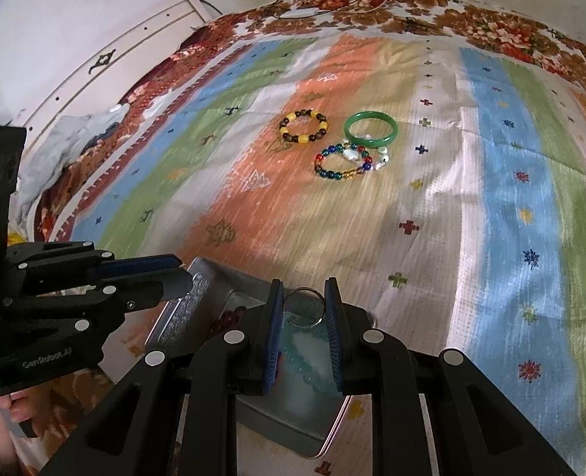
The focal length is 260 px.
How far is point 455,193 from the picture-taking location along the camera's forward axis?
24.0 cm

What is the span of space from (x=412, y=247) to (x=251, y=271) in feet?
0.515

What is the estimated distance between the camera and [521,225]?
0.654 feet

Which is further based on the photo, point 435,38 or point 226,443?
point 435,38

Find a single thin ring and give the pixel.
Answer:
(304,307)

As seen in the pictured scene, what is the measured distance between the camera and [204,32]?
82.4cm

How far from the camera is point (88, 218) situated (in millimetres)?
382

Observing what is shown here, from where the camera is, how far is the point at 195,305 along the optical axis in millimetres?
195

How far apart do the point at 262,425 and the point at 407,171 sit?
29.3 centimetres

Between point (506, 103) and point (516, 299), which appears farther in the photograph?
point (506, 103)

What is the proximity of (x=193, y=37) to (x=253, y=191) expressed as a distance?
1.050 metres

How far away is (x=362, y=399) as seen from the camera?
0.164 metres

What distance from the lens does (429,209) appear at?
24.0 cm

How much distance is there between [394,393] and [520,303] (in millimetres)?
214

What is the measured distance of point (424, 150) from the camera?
0.278 m

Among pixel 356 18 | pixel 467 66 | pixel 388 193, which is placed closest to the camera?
pixel 388 193

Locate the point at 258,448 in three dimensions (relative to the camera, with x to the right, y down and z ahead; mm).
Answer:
(-30, 167, 155)

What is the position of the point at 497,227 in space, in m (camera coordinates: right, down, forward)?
(0.209, -0.008, 0.207)
